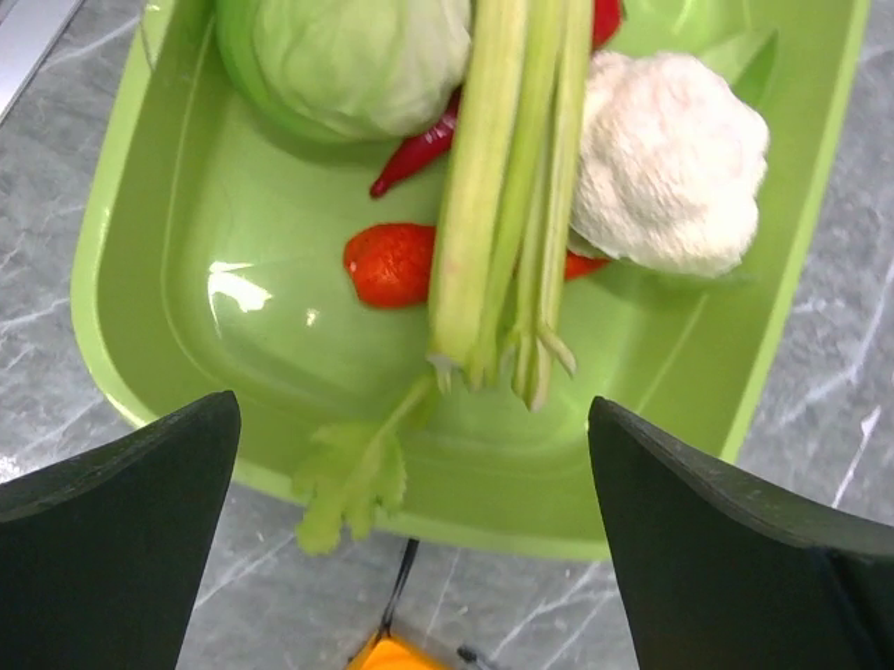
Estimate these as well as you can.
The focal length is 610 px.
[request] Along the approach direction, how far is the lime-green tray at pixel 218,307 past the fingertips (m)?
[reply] 0.105 metres
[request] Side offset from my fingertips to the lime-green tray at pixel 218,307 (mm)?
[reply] left 96 millimetres
